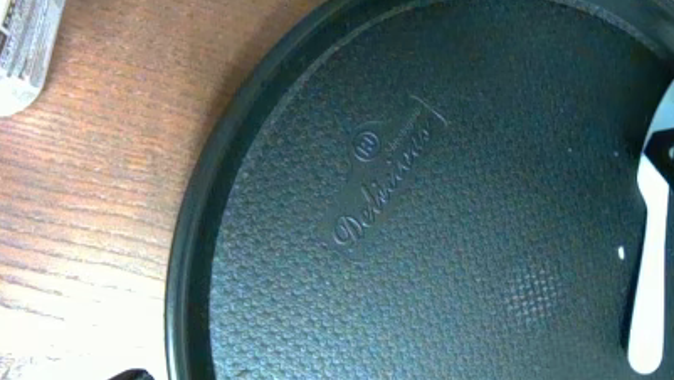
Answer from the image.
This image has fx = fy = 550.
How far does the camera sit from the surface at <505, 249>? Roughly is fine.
Close to 11 inches.
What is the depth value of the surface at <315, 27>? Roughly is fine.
Estimated at 10 inches.
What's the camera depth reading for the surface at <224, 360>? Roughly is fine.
Its depth is about 10 inches.
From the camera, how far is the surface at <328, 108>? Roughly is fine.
That's 10 inches.
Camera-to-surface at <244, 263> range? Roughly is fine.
I'd say 10 inches.
